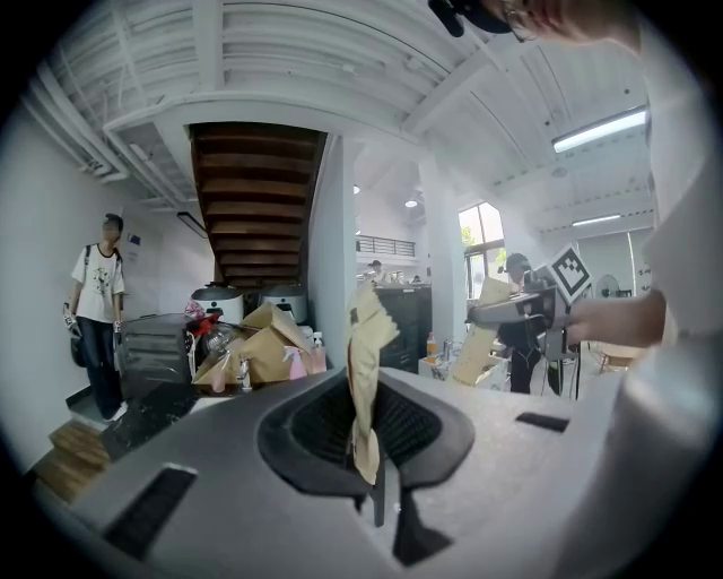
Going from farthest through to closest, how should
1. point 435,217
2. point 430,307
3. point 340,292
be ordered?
point 430,307
point 435,217
point 340,292

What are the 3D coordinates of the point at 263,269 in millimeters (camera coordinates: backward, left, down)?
(-2569, 1576, -262)

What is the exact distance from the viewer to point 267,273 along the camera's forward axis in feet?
8.51

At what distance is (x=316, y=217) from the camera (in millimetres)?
2275

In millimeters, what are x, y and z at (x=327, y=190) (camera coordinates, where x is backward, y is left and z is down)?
(-1720, 363, -1052)

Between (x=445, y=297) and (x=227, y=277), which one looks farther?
(x=227, y=277)

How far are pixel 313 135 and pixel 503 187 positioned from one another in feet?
9.49

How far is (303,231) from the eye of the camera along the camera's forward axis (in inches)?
87.51

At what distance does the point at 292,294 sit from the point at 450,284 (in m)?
1.59

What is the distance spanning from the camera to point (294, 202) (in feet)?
6.26

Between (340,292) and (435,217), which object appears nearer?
(340,292)

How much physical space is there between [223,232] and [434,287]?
253.2 centimetres

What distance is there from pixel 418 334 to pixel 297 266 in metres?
2.19

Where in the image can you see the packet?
(368, 363)

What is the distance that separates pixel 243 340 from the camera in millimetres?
981

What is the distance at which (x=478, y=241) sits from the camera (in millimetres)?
4308

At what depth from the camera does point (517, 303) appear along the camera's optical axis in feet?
0.61

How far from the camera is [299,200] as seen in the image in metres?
1.88
